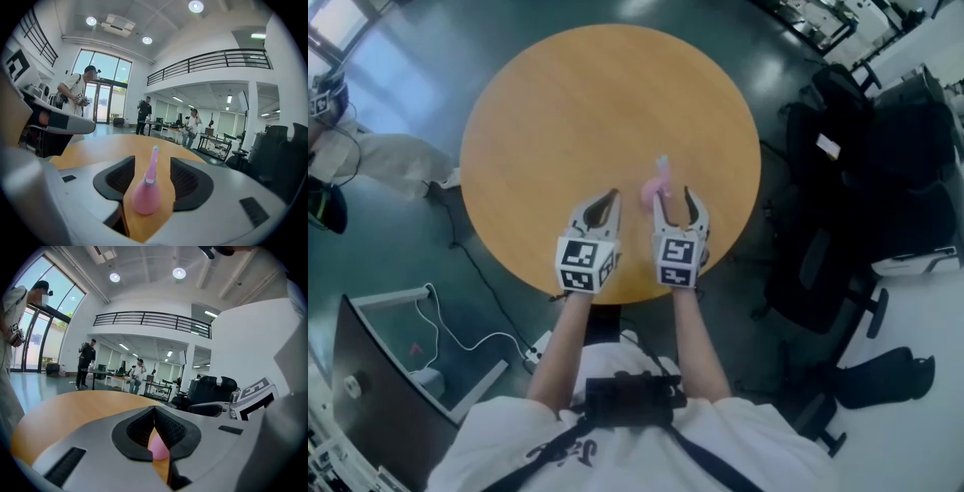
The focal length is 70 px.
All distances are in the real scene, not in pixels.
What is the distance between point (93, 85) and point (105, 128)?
2222mm

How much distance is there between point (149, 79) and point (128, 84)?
129.5cm

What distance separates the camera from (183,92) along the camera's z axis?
11.314 ft

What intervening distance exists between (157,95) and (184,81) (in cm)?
277.6

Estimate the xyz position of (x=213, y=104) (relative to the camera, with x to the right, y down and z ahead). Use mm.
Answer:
(3708, -1174, 3672)

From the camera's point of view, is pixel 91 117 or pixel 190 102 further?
pixel 190 102

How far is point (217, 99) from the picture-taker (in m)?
2.826

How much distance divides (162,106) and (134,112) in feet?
7.441

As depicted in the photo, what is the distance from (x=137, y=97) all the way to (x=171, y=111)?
3.136m

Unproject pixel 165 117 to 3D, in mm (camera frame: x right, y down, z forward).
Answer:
(978, -396, 5699)

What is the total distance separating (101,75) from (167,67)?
322.2 centimetres

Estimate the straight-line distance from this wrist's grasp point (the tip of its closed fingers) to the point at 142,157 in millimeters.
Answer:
330

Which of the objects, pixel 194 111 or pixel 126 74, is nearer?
pixel 194 111

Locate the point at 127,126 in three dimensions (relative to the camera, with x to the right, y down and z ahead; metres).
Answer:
(-1.369, 0.171, 3.749)

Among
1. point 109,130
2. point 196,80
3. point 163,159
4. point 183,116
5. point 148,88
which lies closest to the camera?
point 163,159

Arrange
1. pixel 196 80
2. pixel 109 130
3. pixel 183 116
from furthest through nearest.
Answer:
pixel 183 116 > pixel 109 130 > pixel 196 80

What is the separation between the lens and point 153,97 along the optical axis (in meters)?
4.620

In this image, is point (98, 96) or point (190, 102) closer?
point (98, 96)

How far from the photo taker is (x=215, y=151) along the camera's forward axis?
74.93 inches

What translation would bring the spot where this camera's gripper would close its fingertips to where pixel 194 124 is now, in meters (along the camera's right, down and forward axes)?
(1.294, -0.013, 2.015)

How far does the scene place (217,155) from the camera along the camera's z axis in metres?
1.663

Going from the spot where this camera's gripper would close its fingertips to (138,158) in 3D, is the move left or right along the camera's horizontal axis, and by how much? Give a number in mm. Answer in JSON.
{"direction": "left", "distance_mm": 78}

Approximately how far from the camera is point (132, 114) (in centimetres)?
405.8

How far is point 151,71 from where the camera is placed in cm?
392.1

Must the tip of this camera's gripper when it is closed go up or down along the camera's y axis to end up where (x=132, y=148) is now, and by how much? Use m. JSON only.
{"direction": "down", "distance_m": 0.124}

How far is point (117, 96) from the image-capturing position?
352.7 centimetres
